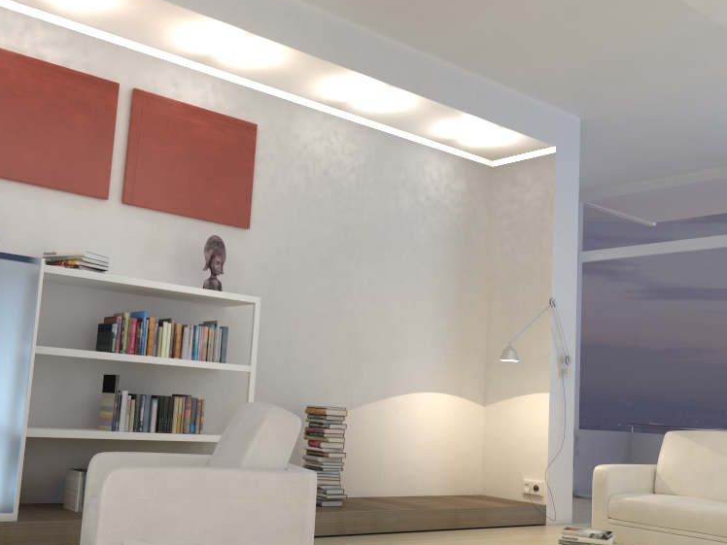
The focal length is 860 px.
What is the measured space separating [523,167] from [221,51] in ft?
10.4

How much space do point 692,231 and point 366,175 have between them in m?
8.18

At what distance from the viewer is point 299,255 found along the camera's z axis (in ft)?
21.7

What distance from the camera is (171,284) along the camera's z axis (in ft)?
17.6

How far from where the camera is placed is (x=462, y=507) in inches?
258

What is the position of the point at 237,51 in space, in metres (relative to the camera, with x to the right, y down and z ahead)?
(-0.87, -1.52, 5.91)

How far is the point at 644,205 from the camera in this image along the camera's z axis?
10.6 m

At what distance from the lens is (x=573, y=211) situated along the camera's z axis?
25.5ft

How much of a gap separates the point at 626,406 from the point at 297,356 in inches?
326

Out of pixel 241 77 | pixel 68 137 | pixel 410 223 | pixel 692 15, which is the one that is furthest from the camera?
pixel 410 223

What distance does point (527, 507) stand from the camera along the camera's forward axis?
7030mm

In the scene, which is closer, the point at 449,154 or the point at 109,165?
the point at 109,165

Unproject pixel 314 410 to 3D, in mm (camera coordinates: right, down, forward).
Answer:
(-354, 994, 6181)

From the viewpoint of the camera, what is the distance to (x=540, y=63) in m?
6.78

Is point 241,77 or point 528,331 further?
point 528,331

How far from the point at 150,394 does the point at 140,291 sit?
2.26ft

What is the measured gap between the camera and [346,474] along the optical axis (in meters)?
6.74

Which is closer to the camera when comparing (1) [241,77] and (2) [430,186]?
(1) [241,77]

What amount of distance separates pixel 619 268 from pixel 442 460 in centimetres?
724

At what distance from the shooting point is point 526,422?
24.5ft

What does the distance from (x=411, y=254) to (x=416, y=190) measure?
1.84ft

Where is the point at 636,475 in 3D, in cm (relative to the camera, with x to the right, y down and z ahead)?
(199, 149, 640)

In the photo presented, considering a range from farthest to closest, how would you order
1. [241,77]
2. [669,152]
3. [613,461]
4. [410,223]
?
[613,461] > [669,152] > [410,223] > [241,77]
